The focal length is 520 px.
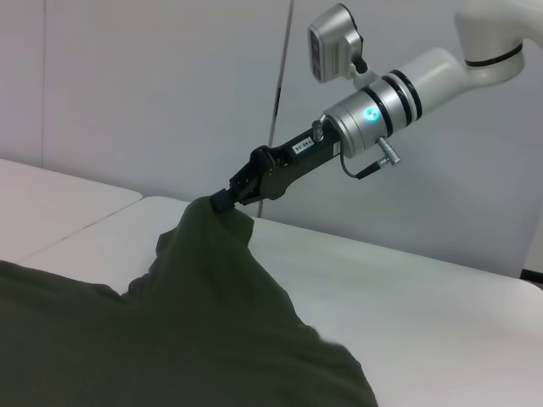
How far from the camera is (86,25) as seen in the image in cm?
80.8

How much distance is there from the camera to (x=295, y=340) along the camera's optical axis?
0.455 meters

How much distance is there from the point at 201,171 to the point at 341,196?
0.222m

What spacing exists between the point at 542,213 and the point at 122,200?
0.594m

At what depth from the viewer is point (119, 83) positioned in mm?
815

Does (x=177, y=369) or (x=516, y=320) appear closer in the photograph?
(x=177, y=369)

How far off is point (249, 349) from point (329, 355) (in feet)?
0.231

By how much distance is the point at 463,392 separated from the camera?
44.2 centimetres

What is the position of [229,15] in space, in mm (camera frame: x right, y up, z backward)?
(-52, 272, -740)

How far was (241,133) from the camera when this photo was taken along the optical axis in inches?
30.60

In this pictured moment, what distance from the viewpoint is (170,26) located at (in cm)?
76.9

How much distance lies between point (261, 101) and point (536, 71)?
1.181 ft

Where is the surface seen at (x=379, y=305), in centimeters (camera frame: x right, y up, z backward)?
(12.5, -10.9, -57.1)

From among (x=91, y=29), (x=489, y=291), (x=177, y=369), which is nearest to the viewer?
(x=177, y=369)

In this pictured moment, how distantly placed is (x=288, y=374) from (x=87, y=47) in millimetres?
634

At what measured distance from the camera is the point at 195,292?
503 millimetres

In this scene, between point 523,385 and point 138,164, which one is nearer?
point 523,385

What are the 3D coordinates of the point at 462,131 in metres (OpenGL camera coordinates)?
(0.262, 0.101, -0.694)

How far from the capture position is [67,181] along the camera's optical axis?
0.826 meters

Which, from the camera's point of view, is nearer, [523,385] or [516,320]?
[523,385]

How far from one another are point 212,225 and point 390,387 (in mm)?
243

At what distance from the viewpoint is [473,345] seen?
20.49 inches

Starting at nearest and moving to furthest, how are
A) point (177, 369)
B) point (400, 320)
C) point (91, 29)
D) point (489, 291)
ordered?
1. point (177, 369)
2. point (400, 320)
3. point (489, 291)
4. point (91, 29)
